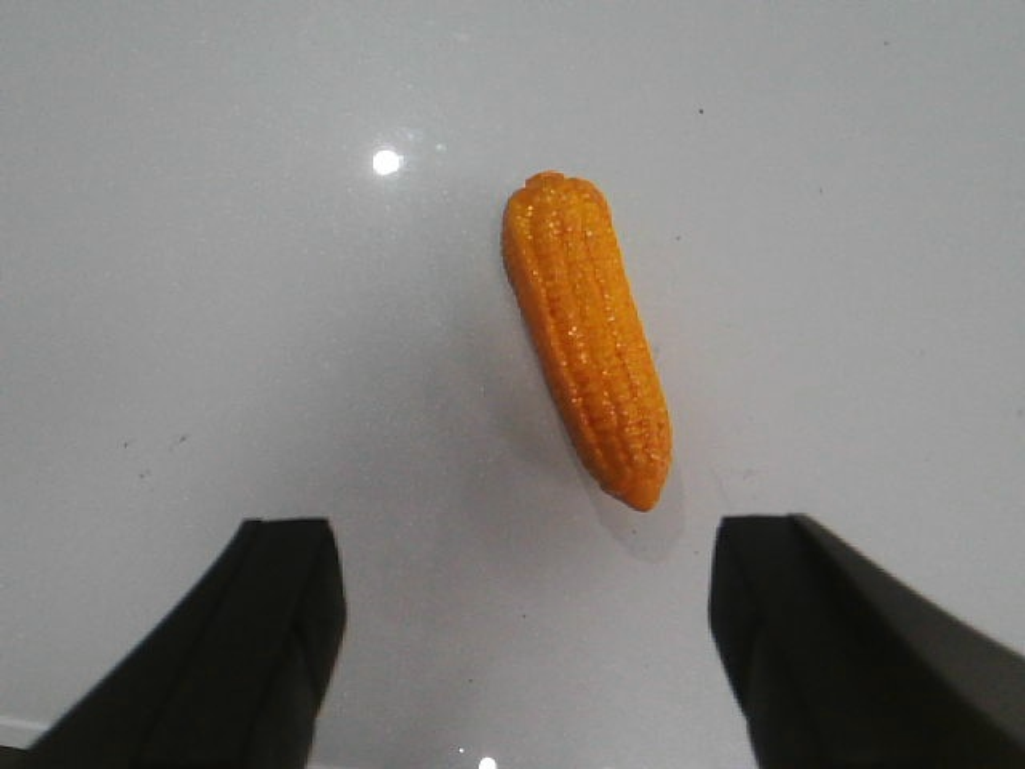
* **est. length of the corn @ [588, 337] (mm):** 137
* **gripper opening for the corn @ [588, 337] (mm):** 41
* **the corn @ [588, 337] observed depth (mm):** 293
